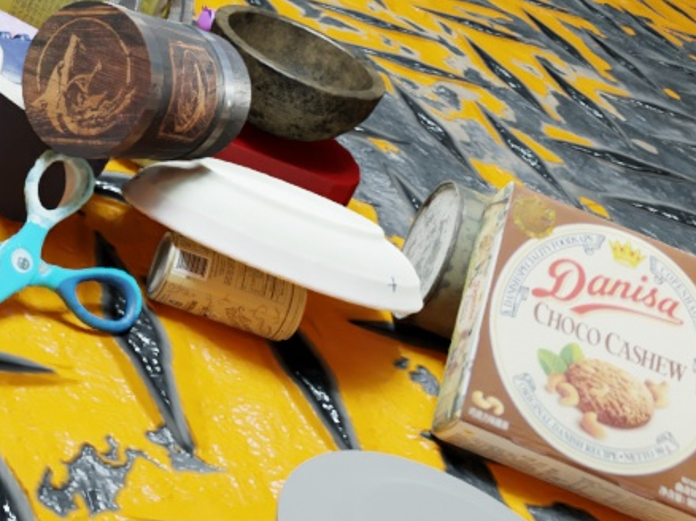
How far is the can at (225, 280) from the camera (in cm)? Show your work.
Edge pixels: (153, 263), (302, 318)
Actual size ~ 8.5 cm
Size in the image = sqrt((302 - 153)**2 + (318 - 263)**2) = 159 px
Focal length ~ 1460 px
Depth = focal length * actual size / size in the image = 1460 * 8.5 / 159 = 78.1 cm
